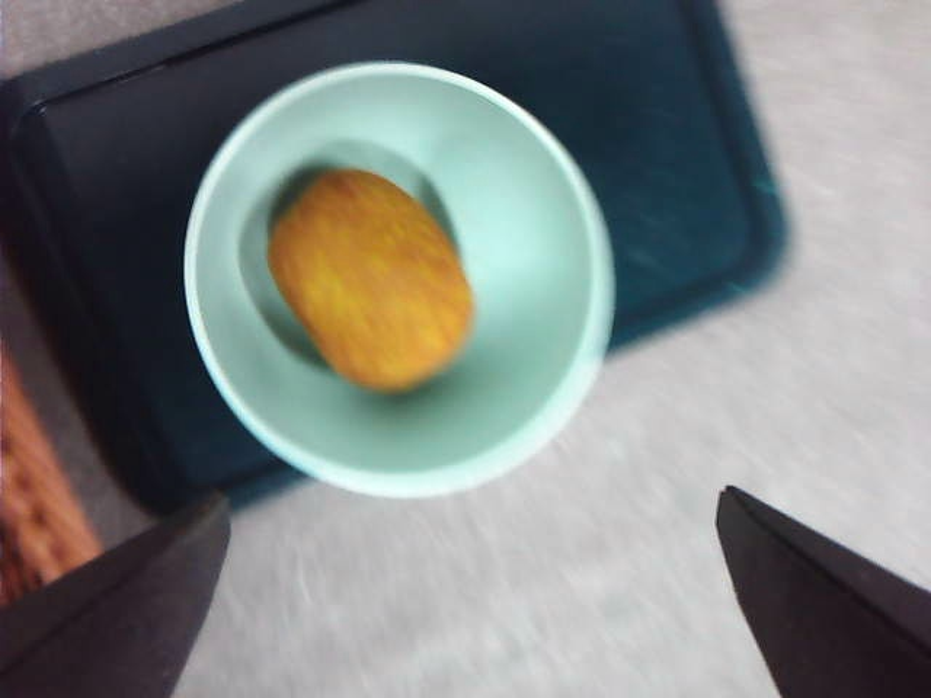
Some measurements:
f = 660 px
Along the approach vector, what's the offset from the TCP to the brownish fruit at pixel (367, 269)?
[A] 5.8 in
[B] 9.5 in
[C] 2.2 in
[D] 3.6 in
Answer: D
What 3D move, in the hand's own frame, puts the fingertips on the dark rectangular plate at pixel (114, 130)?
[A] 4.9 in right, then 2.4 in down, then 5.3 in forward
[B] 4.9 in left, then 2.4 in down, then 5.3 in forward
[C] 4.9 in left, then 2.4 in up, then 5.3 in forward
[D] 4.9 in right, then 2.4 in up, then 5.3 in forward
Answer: C
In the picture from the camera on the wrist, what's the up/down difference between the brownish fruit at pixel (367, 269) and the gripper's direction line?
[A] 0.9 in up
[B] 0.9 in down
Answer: A
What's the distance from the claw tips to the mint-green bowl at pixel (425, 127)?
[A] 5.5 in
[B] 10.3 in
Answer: A
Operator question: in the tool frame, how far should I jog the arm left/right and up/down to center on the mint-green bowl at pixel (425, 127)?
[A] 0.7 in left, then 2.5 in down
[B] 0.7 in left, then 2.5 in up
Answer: B
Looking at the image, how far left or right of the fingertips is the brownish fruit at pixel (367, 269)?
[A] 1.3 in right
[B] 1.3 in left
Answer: B
